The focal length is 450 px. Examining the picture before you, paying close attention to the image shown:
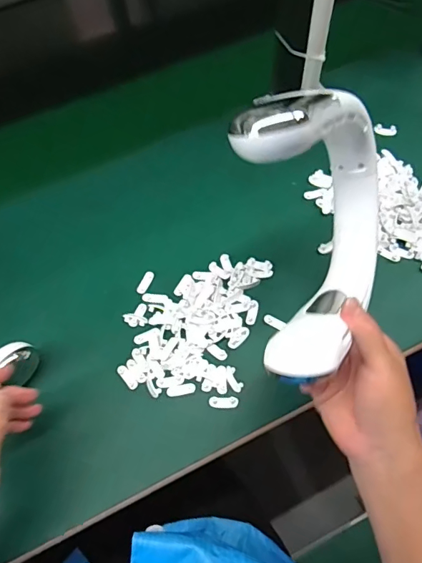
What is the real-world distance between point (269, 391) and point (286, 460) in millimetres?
794

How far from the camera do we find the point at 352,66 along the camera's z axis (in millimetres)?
646

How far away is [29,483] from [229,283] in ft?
0.920

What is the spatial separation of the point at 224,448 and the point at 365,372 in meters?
0.170

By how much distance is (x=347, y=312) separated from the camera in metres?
0.335

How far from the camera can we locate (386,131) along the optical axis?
58.2 cm

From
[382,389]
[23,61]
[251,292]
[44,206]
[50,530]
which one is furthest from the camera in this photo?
[23,61]

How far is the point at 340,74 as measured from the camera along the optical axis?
64.4 cm

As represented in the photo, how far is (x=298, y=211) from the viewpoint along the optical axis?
0.543 meters

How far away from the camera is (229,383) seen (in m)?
0.448

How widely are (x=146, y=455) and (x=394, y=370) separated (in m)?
0.241

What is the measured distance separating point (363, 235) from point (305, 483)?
916mm

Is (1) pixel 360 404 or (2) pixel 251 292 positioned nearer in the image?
(1) pixel 360 404

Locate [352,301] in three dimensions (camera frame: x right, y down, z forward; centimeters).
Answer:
(10.6, 1.5, 33.5)

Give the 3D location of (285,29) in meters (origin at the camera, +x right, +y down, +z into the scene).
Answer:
(0.088, -0.298, 0.529)

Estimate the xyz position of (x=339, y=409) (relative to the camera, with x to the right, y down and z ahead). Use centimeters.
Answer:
(10.3, 10.3, 35.9)

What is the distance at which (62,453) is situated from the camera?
1.430ft

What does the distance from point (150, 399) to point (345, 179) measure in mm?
284

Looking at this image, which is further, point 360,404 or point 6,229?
point 6,229

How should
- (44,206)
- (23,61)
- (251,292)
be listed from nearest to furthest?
1. (251,292)
2. (44,206)
3. (23,61)

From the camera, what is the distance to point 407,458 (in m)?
0.322

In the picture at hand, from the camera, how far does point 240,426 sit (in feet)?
1.426

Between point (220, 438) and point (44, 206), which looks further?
point (44, 206)
